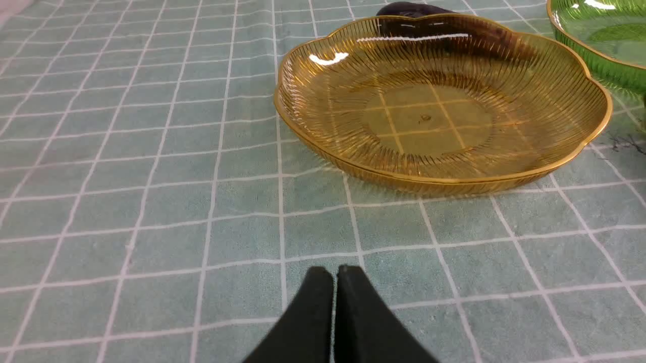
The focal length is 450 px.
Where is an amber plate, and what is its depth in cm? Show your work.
Pixel: (323, 151)
Endpoints: (279, 68), (594, 138)
Span in pixels = √((594 - 279)² + (138 - 68)²) = 323 px
True span ≈ 23.4 cm
Depth = focal length · true span / span in pixels = 450 · 23.4 / 323 = 32.6 cm
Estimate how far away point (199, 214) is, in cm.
30.5
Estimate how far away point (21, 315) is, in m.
0.252
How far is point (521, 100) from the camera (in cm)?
39.2
